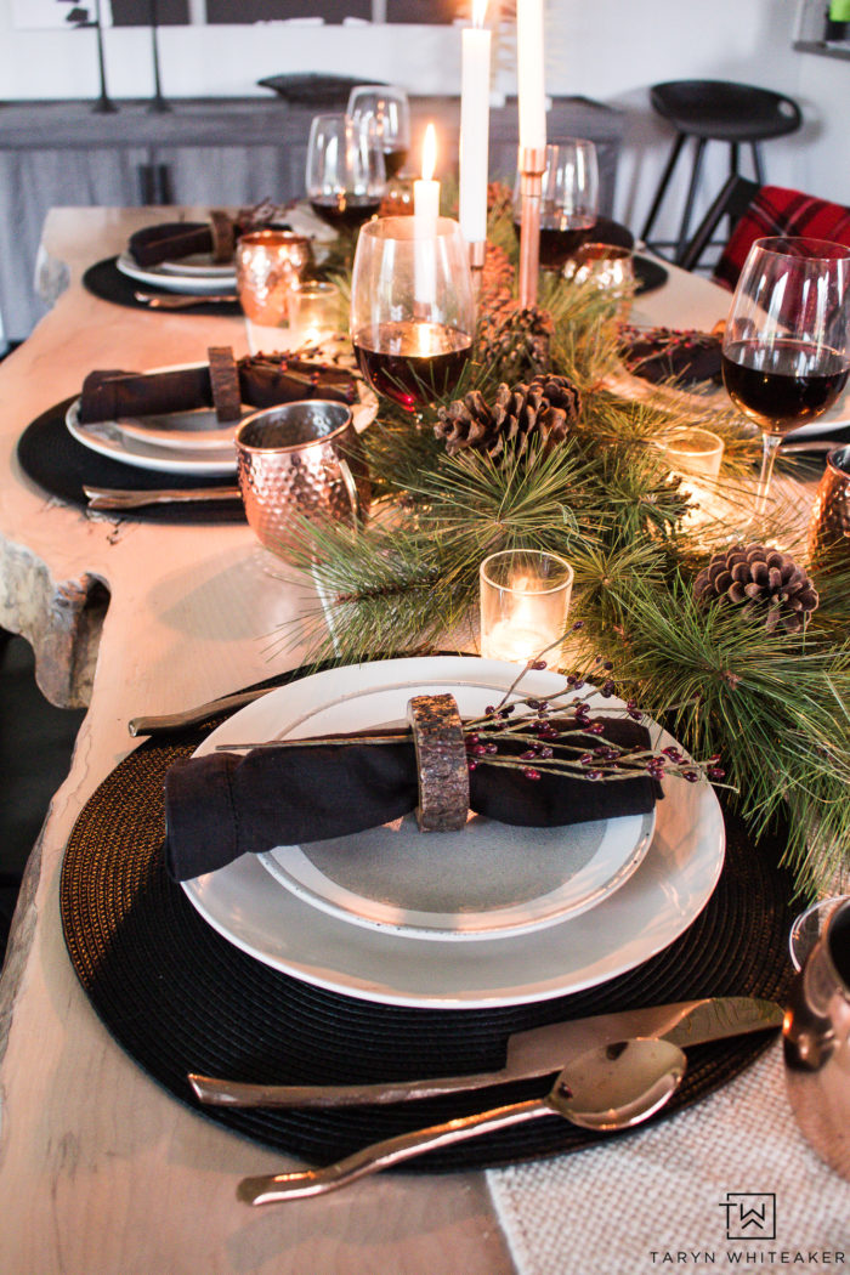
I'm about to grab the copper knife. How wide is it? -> 2.2 cm.
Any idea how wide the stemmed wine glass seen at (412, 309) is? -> 8.8 cm.
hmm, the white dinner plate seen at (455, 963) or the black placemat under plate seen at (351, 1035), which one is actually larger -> The black placemat under plate.
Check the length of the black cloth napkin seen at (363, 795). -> 24.7 cm.
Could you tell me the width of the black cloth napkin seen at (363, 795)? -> 4.5 cm.
